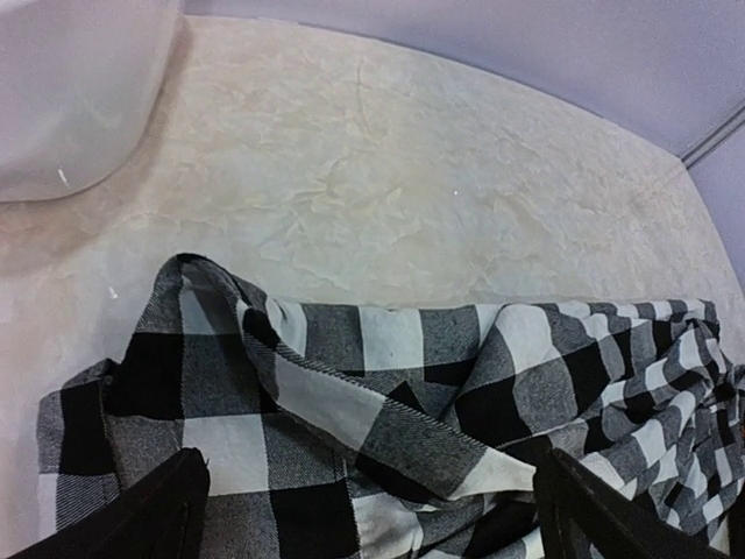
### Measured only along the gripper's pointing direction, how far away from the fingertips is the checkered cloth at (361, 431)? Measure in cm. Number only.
3.6

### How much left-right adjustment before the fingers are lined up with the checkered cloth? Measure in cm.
0.3 left

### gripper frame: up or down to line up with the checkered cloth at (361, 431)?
down

